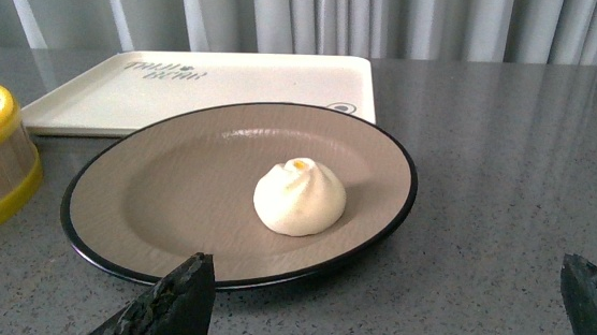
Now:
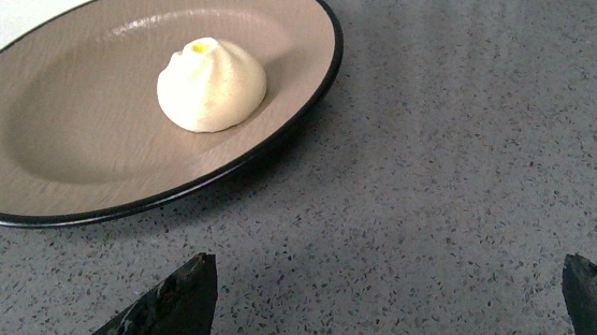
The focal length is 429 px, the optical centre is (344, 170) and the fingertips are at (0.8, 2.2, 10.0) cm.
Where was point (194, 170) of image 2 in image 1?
[274, 266]
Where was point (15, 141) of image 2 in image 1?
[128, 207]
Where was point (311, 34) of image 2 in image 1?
[390, 171]
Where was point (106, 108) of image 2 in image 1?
[203, 196]
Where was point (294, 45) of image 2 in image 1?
[373, 177]
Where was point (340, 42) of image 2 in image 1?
[415, 182]
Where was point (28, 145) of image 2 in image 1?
[137, 212]
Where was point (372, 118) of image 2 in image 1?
[428, 254]
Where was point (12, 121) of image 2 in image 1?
[129, 190]
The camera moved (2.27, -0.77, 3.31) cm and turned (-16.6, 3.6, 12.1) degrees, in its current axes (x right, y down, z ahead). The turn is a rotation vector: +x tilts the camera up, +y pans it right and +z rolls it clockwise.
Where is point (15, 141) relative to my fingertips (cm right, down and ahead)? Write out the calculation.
Match in image 1: (128, 207)
Lens distortion: small
With the camera's turn undone = (128, 207) rotated by (16.6, -3.6, -12.1) degrees = (93, 131)
Disparity in x = 93 - 15 = 78 px
Pixels from centre = 93 - 344 = -251 px
Depth = (focal length * move right - pixels from centre * move ahead) / disparity = (429 * 2.27 - (-251) * 3.31) / 78 = (973.83 - (-830.81)) / 78 = 1804.64 / 78 = 23.1 cm
Right of the camera: about -17.9 cm
Down from the camera: about -1.6 cm
From the fingertips = (right, down, depth) - fingertips = (-17.9, -1.6, 23.1) - (0.8, 2.2, 10.0) = (-18.7, -3.8, 13.1) cm
Would closing now pinch that exact spot? no
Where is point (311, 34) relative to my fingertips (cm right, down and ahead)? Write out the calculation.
Match in image 1: (390, 171)
Lens distortion: small
With the camera's turn undone = (390, 171) rotated by (16.6, -3.6, -12.1) degrees = (350, 37)
Disparity in x = 350 - 311 = 39 px
Pixels from centre = 350 - 344 = 6 px
Depth = (focal length * move right - pixels from centre * move ahead) / disparity = (429 * 2.27 - 6 * 3.31) / 39 = (973.83 - 19.86) / 39 = 953.97 / 39 = 24.5 cm
Right of the camera = (x - centre x) * depth / focal length = (311 - 344) * 24.5 / 429 = -1.9 cm
Down from the camera = (y - centre y) * depth / focal length = (34 - 170) * 24.5 / 429 = -7.8 cm
From the fingertips = (right, down, depth) - fingertips = (-1.9, -7.8, 24.5) - (0.8, 2.2, 10.0) = (-2.7, -10.0, 14.5) cm
Would closing now pinch that exact spot? no
